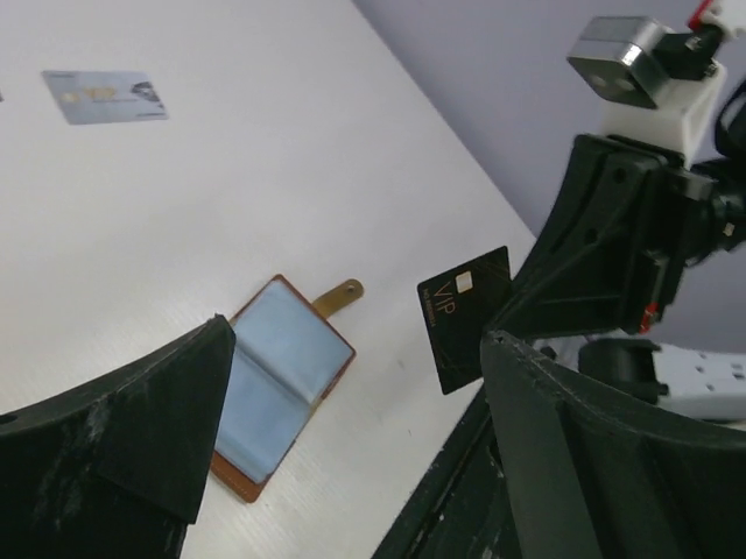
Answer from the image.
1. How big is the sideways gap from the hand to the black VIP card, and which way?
53 mm right
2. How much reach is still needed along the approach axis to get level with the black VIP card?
Approximately 72 mm
